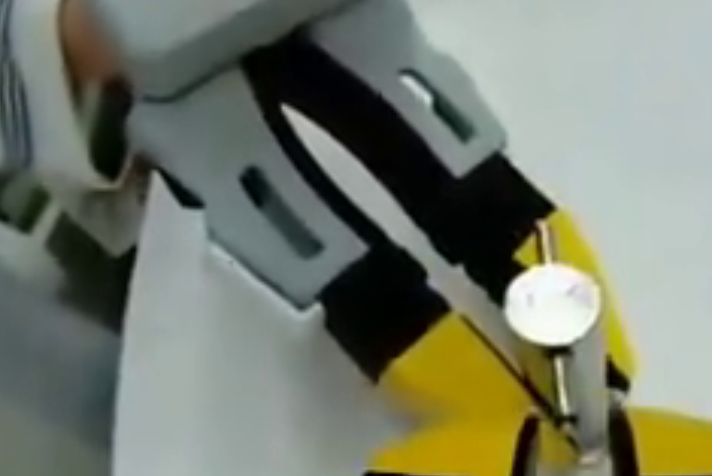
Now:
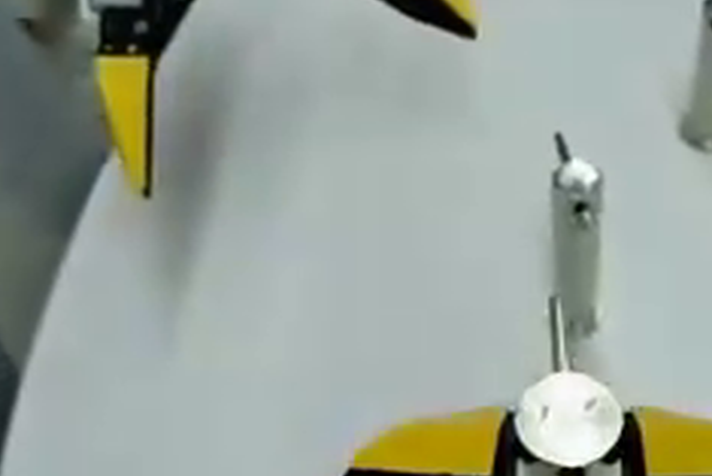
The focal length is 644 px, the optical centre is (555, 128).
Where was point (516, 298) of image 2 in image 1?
out of view
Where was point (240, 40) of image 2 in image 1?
hidden
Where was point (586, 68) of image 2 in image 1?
out of view
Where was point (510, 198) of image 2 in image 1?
out of view
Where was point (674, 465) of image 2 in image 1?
on the gripper
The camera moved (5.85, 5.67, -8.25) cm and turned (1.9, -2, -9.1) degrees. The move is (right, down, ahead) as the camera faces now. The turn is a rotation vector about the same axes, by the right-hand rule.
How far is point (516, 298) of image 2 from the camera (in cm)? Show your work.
Match in image 1: out of view, so can't triangulate
Depth: about 21.2 cm
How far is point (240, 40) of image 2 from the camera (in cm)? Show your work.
Match in image 1: hidden, so can't triangulate
Depth: about 35.2 cm
